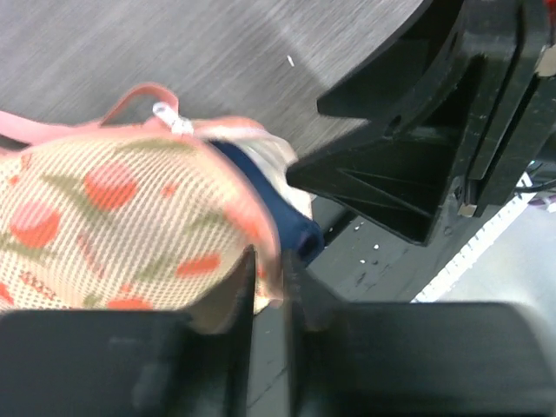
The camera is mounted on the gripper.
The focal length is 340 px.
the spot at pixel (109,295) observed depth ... 163 millimetres.
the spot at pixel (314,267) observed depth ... 304 millimetres.
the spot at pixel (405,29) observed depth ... 163 millimetres.
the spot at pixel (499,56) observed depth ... 85 millimetres.
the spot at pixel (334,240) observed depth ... 305 millimetres.
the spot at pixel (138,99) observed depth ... 245 millimetres.
